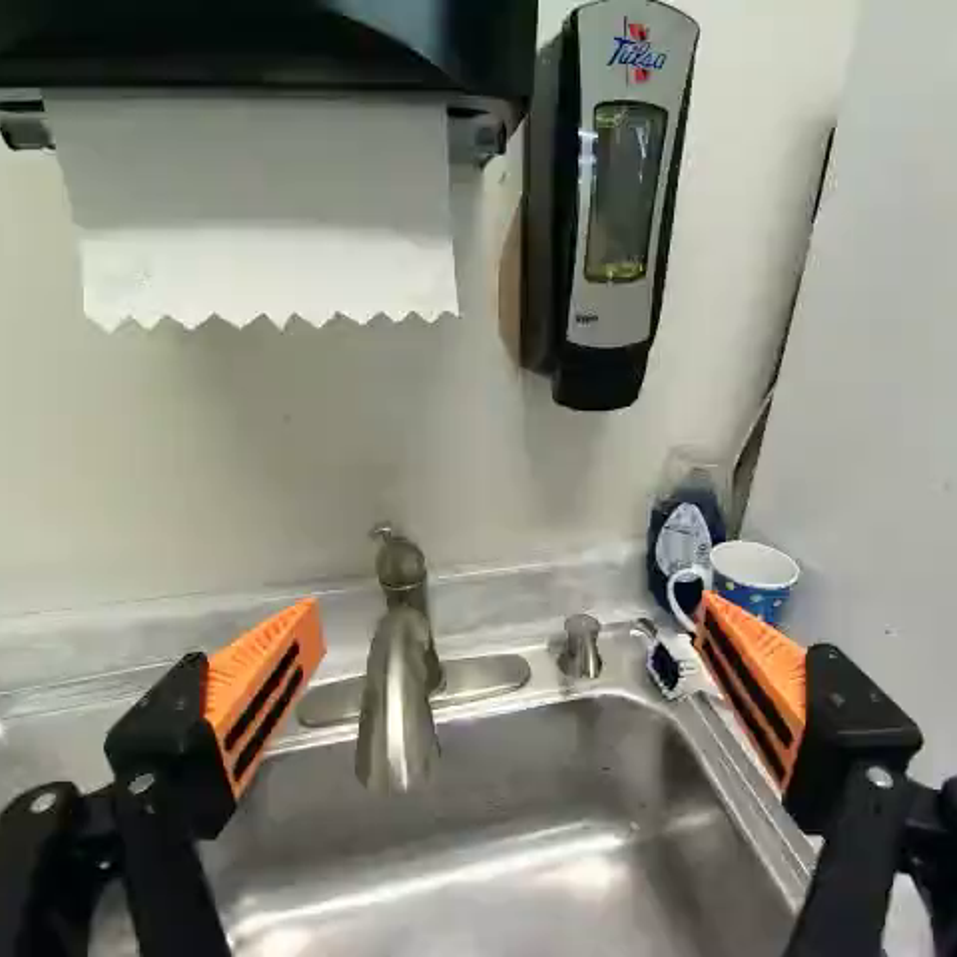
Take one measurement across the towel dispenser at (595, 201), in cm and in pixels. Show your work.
Actual size ≈ 12.3 cm
Endpoints: (527, 192), (673, 212)
Size in the image = sqrt((673 - 527)^2 + (212 - 192)^2) = 147 px
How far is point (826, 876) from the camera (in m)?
0.085
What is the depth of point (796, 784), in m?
0.118
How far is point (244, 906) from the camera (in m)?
0.498
